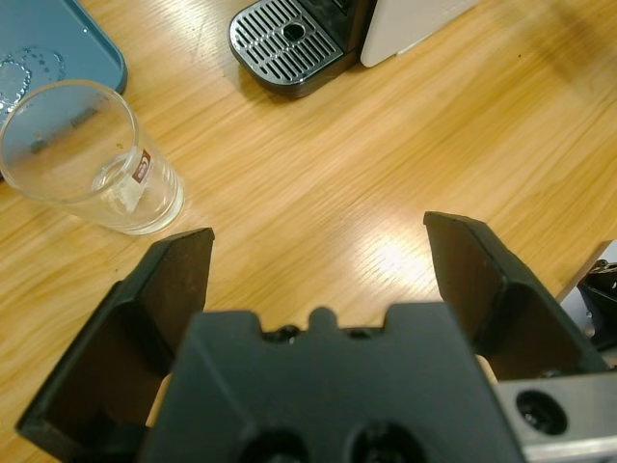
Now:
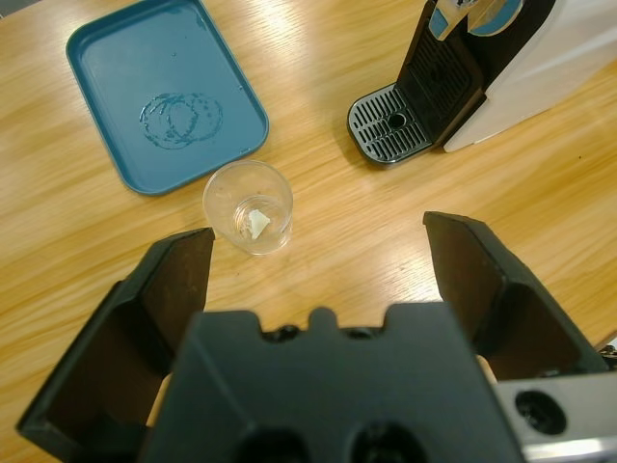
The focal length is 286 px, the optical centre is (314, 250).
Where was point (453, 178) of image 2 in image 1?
[381, 99]
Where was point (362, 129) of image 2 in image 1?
[249, 48]
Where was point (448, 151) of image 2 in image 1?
[368, 66]
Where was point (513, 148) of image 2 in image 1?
[443, 54]
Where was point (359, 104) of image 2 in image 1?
[240, 17]
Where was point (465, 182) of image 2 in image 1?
[396, 102]
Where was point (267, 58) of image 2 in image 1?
out of view
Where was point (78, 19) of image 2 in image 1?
out of view
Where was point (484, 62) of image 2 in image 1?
out of view
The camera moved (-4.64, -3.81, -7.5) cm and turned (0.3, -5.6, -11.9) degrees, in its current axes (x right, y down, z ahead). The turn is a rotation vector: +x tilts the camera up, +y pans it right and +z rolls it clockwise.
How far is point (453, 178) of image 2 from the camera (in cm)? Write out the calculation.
In image 1: (381, 99)
Lens distortion: small
Corrected for the turn = (381, 99) rotated by (-0.3, 5.6, 11.9) degrees = (442, 116)
Disparity in y = 116 - 178 = -62 px
Pixels from centre = 116 - 250 = -134 px
Depth = (focal length × move down - pixels from centre × move ahead) / disparity = (286 × (-3.81) - (-134) × (-7.5)) / (-62) = (-1089.66 - 1005) / (-62) = -2094.66 / (-62) = 33.8 cm
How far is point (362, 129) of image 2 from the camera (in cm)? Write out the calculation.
In image 1: (249, 48)
Lens distortion: small
Corrected for the turn = (249, 48) rotated by (-0.3, 5.6, 11.9) degrees = (320, 46)
Disparity in y = 46 - 129 = -83 px
Pixels from centre = 46 - 250 = -204 px
Depth = (focal length × move down - pixels from centre × move ahead) / disparity = (286 × (-3.81) - (-204) × (-7.5)) / (-83) = (-1089.66 - 1530) / (-83) = -2619.66 / (-83) = 31.6 cm
